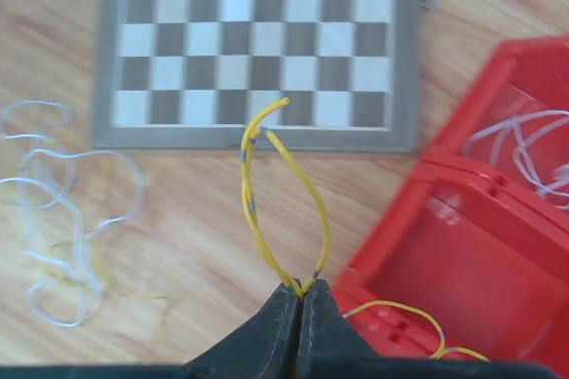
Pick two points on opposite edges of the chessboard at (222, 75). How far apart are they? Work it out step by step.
Real span ≈ 28.5 cm
Edge pixels: (95, 75), (418, 75)
Span in the image = 418 − 95 = 323 px
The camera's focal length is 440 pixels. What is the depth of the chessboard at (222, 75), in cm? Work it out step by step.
Distance = focal length × real span ÷ span in the image = 440 × 28.5 ÷ 323 = 38.8 cm
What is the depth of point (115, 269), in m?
0.40
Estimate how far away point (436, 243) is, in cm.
37.5
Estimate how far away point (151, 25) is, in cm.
38.4
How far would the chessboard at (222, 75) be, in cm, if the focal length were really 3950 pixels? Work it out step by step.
Distance = focal length × real span ÷ span in the image = 3950 × 28.5 ÷ 323 = 348.5 cm
